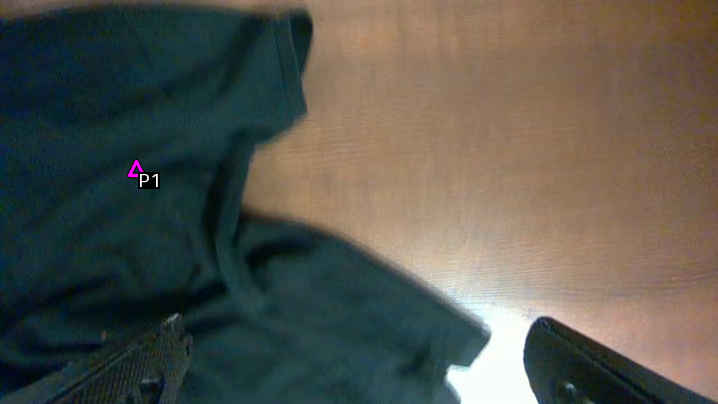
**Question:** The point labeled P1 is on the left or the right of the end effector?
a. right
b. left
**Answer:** b

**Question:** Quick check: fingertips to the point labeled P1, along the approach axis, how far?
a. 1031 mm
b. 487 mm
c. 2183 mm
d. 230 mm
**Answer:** d

